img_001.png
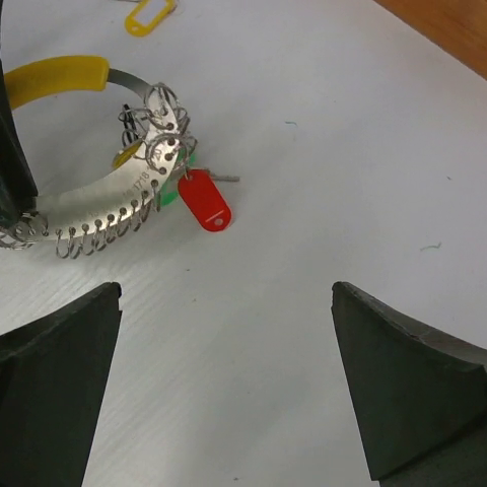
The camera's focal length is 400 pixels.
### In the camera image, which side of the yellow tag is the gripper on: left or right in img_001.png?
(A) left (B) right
B

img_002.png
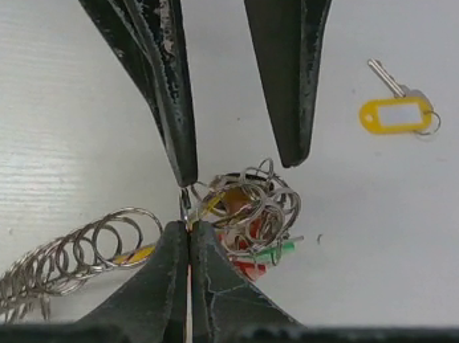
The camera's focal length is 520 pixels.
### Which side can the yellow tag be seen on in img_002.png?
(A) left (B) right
B

